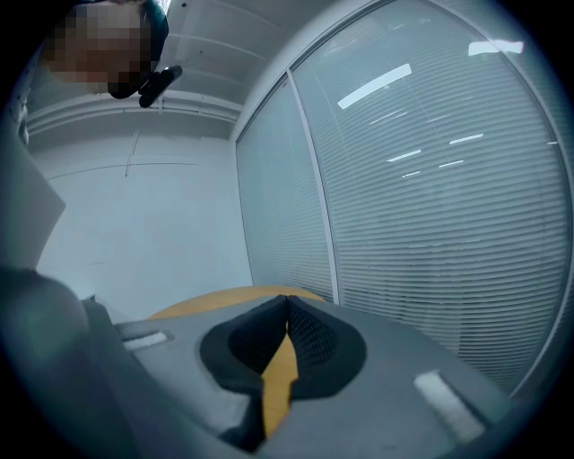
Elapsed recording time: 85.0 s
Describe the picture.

A fisheye view shows black gripper fingers in front of a grey surface, with a white wall, large glass panels with blinds, and a person with a blurred face at the upper left.

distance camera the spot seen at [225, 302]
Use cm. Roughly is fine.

69 cm

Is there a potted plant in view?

No, there isn't one.

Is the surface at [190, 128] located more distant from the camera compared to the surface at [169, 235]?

Yes

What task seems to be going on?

The task isn't clear, but a black gripper is held over a grey surface with a person nearby.

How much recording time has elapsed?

The elapsed recording time is 85.0 s.

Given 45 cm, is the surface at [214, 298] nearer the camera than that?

No

